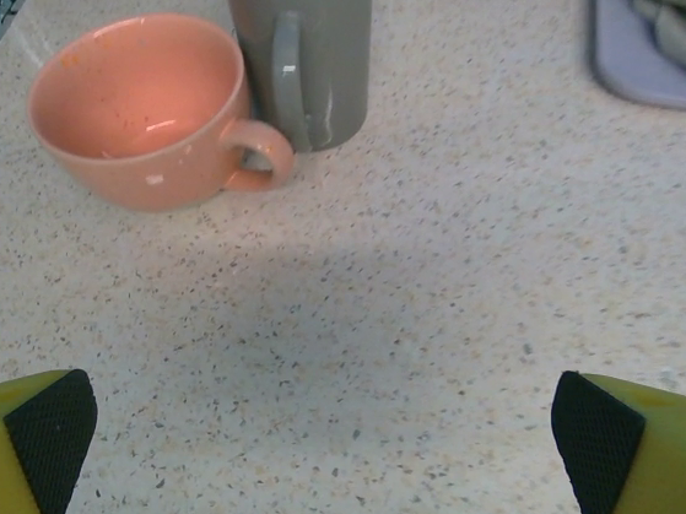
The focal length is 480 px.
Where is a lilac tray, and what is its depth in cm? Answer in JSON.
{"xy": [647, 70], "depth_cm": 33.4}
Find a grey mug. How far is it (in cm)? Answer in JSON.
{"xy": [298, 33], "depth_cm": 22.6}
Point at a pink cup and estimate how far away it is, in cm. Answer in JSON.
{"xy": [139, 113], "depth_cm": 30.5}
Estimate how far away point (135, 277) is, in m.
0.275
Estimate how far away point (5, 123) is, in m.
0.358
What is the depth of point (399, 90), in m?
0.346
